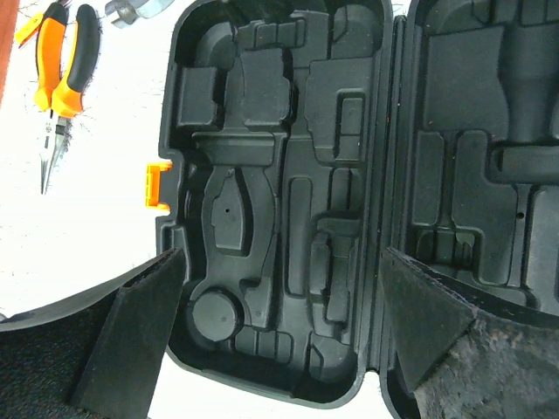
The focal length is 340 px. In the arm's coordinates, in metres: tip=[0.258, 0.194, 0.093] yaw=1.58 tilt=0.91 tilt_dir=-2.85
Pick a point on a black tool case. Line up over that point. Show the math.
Black tool case: at (334, 131)
Where the gripper would land: (316, 243)
Offset right in the picture ≈ 0.012 m
Offset up in the picture ≈ 0.067 m
Picture right, in the arm's axes = (cos(yaw), sin(yaw)) = (cos(1.58), sin(1.58)) = (-0.009, 1.000)
Picture up, in the arm's axes = (-sin(yaw), cos(yaw)) = (-1.000, -0.009)
Move = offset right × picture right + offset up × picture up = 0.012 × (-0.009, 1.000) + 0.067 × (-1.000, -0.009) = (-0.067, 0.011) m
Target = tip + move = (0.258, 0.194) + (-0.067, 0.011) = (0.191, 0.205) m
Distance to move = √((-0.067)² + 0.011²) = 0.068 m
Lined up before the move (within 0.02 m)? 0.068 ≥ 0.02, so no
